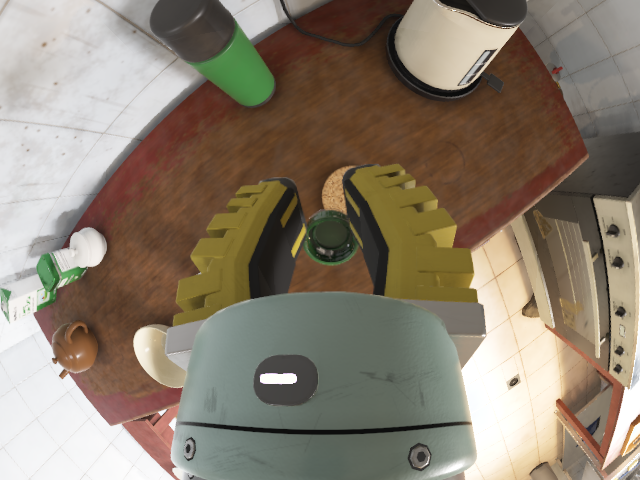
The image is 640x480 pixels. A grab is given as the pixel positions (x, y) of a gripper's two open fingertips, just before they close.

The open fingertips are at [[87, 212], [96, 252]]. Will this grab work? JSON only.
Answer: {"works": false, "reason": "finger_hits_object"}

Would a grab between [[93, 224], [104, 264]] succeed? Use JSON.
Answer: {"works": false, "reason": "slips"}

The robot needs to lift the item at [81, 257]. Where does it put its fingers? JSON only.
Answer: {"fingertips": [[78, 229], [87, 269]]}

